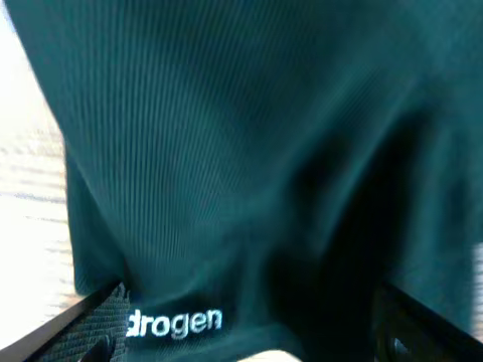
Relative to the end effector, the dark fabric at (x=316, y=141) falls on the right.
Measured along the approach axis, the fingertips are short of the dark fabric at (x=316, y=141) by 2.9 cm.
